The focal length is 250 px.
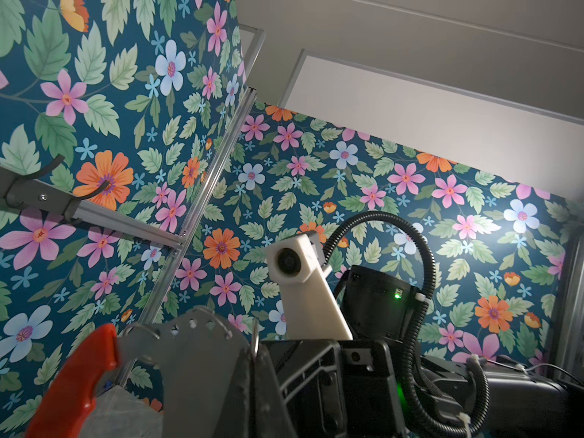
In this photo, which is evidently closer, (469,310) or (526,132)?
(469,310)

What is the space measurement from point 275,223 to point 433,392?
0.577 meters

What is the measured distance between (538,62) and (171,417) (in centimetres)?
203.7

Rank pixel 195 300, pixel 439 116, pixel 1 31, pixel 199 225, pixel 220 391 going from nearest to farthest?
1. pixel 220 391
2. pixel 1 31
3. pixel 195 300
4. pixel 199 225
5. pixel 439 116

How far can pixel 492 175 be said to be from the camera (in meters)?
0.816

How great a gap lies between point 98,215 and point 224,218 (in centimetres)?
41.3

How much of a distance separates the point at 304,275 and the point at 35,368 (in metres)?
0.551

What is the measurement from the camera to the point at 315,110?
896 mm

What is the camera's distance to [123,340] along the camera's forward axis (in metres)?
0.106

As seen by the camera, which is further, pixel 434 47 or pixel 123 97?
pixel 434 47

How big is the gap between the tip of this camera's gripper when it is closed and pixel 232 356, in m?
0.011

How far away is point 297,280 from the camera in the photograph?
188mm

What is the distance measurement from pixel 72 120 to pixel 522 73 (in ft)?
6.623

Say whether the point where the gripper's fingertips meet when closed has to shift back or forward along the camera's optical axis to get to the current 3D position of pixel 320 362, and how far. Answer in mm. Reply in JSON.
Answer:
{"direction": "forward", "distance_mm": 64}

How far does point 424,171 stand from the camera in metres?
0.815

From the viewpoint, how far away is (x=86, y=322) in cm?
46.2

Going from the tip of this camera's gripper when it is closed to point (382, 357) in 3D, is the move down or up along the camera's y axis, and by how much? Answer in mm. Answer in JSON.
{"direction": "down", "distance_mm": 33}

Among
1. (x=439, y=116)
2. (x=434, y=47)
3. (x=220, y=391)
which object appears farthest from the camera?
(x=434, y=47)

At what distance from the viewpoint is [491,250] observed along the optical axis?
0.769 metres

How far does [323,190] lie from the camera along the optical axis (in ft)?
2.604

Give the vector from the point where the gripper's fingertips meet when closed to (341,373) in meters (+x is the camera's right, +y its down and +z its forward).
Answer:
(0.046, 0.044, 0.076)

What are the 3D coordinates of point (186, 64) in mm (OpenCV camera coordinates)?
(-225, -307, 492)

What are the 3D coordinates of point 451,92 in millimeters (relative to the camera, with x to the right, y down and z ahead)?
(512, -388, 899)

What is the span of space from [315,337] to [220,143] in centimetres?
71.2

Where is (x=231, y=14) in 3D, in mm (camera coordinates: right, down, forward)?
(-151, -470, 589)

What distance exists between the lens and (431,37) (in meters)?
1.411

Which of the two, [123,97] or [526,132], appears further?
[526,132]
